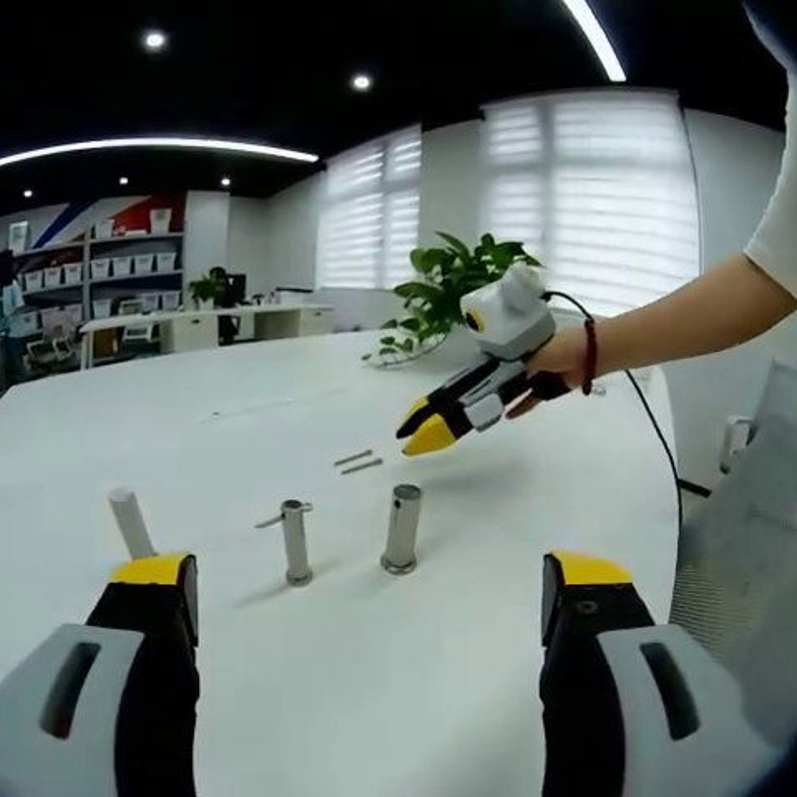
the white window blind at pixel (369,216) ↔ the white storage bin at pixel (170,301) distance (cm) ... 311.9
